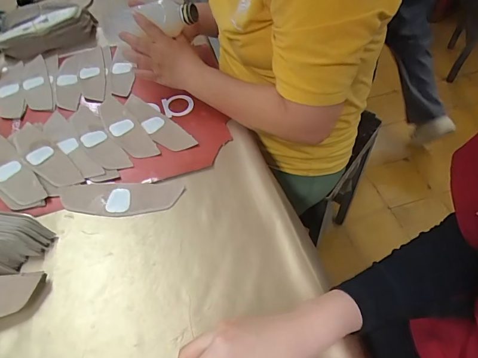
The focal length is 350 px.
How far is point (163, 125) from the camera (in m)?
0.601
